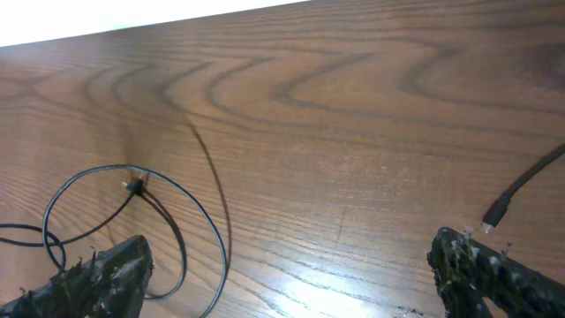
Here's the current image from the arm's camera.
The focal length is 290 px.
What's the z-distance of the spot at pixel (280, 140) from the camera (m)?
0.325

Find out if the spot at pixel (37, 129) is farther than 0.8 metres from the camera
(yes/no)
No

Which is nearer to us in this shot, the spot at pixel (261, 112) or the spot at pixel (421, 275)?
spot at pixel (421, 275)

Which one is less deep in the scene, the spot at pixel (312, 42) or the spot at pixel (454, 71)?
spot at pixel (454, 71)

Give the depth of the spot at pixel (325, 83) relative to the camera. [m]
0.305

